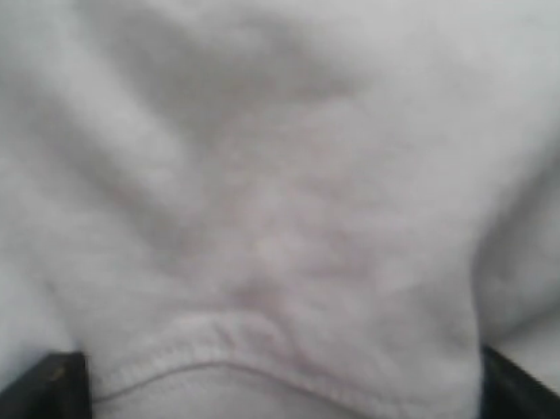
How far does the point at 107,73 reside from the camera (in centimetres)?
10.0

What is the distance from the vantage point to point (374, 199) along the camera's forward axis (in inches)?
4.14

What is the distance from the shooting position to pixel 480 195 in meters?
0.102

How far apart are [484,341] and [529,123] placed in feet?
0.125

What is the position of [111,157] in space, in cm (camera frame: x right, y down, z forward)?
(-2.6, -0.8, 10.4)

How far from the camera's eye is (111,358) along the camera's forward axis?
11.4cm

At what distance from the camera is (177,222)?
10.9cm

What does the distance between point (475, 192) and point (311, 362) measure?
1.51 inches

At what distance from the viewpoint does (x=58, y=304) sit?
11.2 centimetres

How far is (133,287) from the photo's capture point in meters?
0.112

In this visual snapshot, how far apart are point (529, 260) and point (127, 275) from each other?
0.066 meters

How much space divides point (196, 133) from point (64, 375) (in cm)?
4.4

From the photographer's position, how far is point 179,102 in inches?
4.03

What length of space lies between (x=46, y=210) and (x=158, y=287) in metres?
0.022

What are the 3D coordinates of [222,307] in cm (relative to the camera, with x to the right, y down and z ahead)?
(-1.0, 1.7, 11.4)

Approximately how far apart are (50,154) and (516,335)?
8.3 cm

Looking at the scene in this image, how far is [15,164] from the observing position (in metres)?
0.106

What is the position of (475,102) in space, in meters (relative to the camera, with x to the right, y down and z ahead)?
(0.029, -0.016, 0.101)
